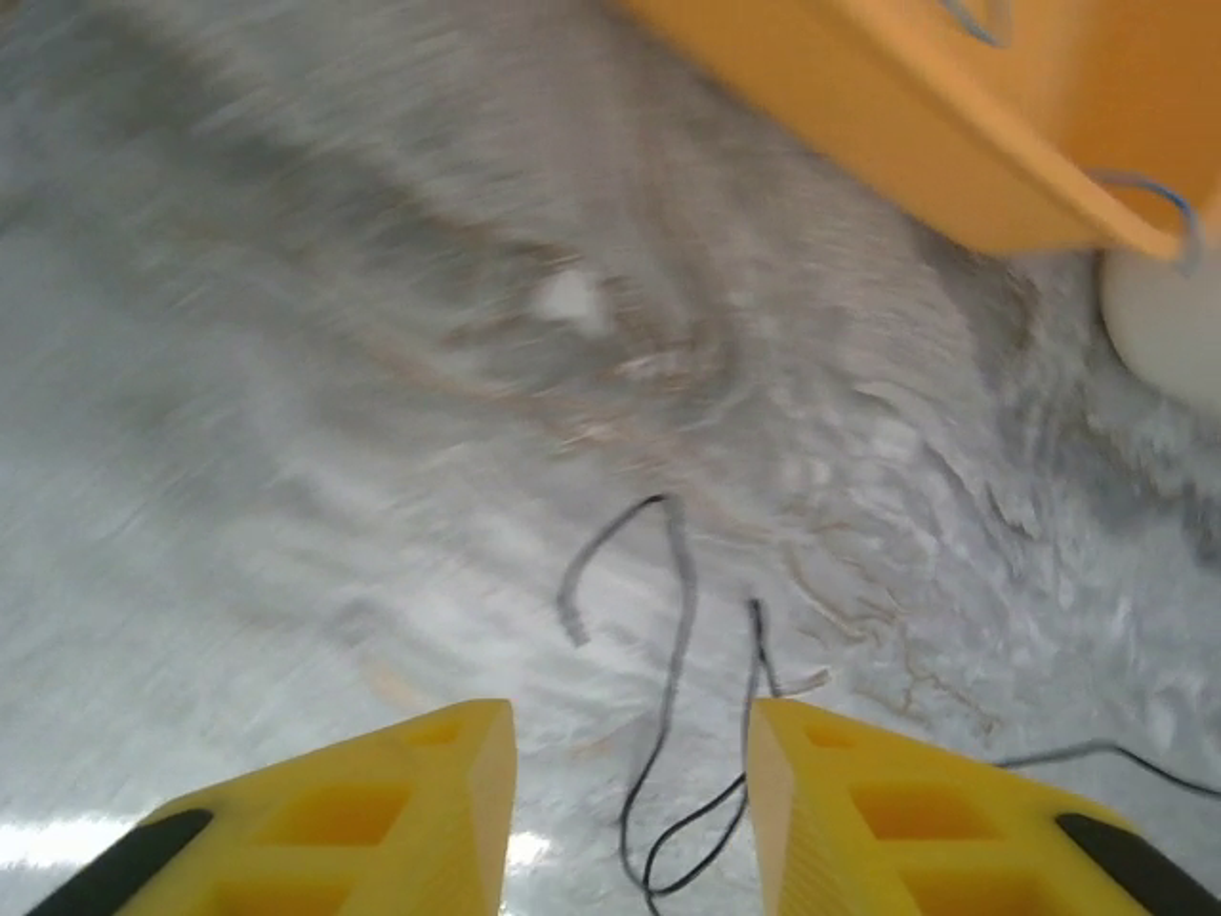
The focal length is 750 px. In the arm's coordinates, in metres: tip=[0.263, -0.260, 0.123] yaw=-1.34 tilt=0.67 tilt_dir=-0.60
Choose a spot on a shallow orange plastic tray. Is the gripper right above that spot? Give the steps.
Shallow orange plastic tray: at (985, 138)
Going straight down, the gripper lands at: (410, 594)
Gap right in the picture ≈ 0.123 m
Gap up in the picture ≈ 0.113 m
Picture right, in the arm's axes = (cos(yaw), sin(yaw)) = (cos(-1.34), sin(-1.34)) = (0.229, -0.973)
Picture up, in the arm's axes = (-sin(yaw), cos(yaw)) = (0.973, 0.229)
Move = gap right × picture right + gap up × picture up = 0.123 × (0.229, -0.973) + 0.113 × (0.973, 0.229) = (0.138, -0.094) m
Goal = tip + move = (0.263, -0.260) + (0.138, -0.094) = (0.401, -0.354) m
Length of the move = √(0.138² + (-0.094)²) = 0.167 m
Lined up (within 0.02 m)? 0.167 ≥ 0.02, so no
